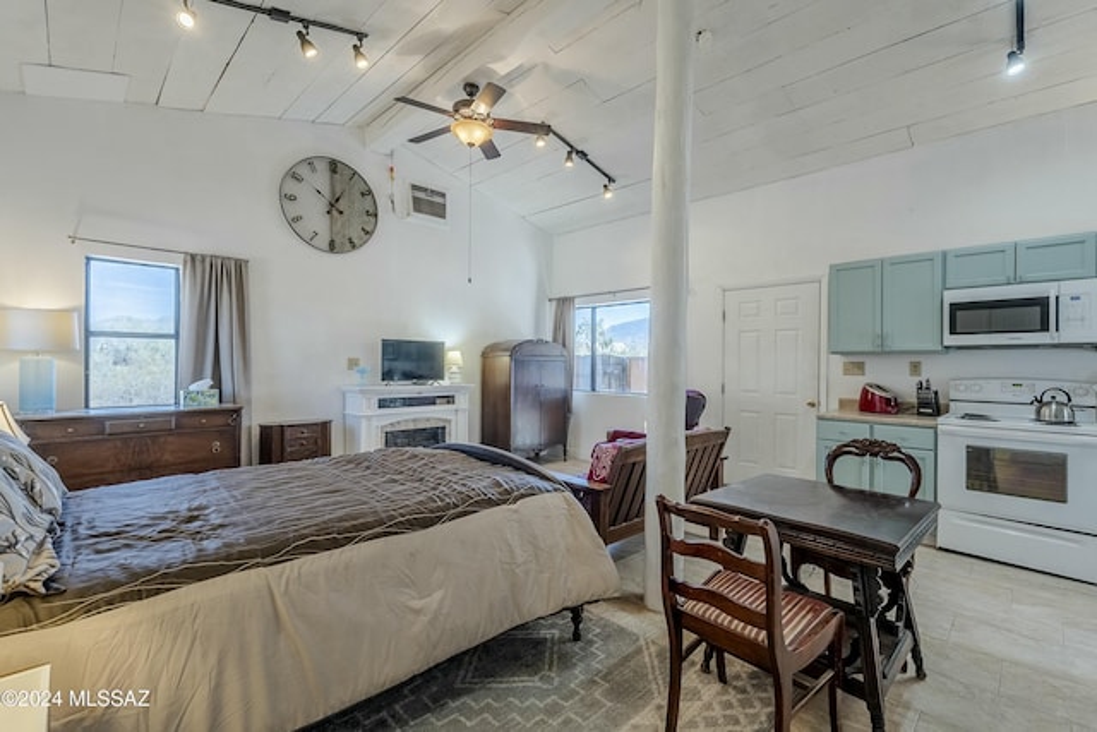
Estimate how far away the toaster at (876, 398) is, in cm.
428.1
